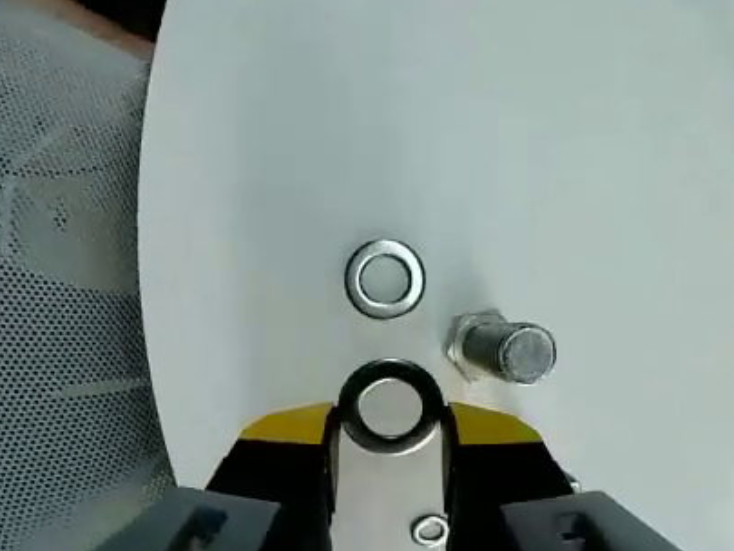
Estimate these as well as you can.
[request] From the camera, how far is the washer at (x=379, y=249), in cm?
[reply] About 17.9 cm.
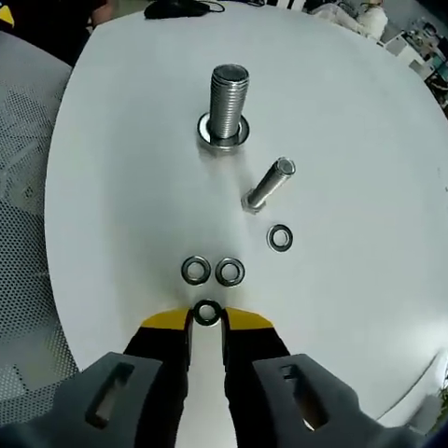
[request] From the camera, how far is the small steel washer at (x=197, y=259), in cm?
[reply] About 13.1 cm.
